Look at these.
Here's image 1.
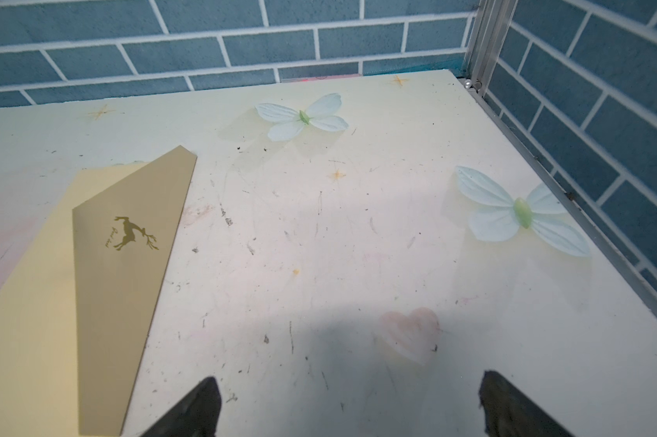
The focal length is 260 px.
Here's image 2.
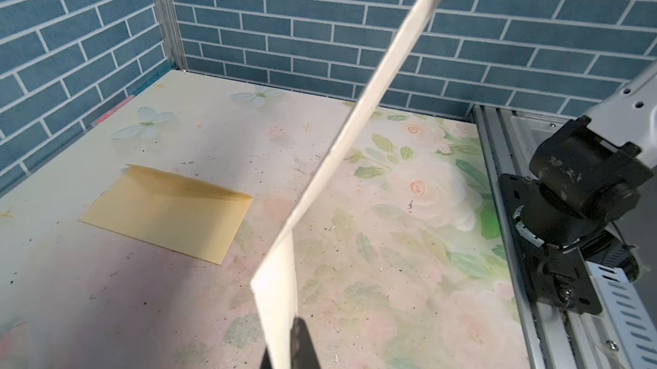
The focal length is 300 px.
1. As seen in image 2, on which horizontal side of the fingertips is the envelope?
Left.
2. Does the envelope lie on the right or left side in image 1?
Left.
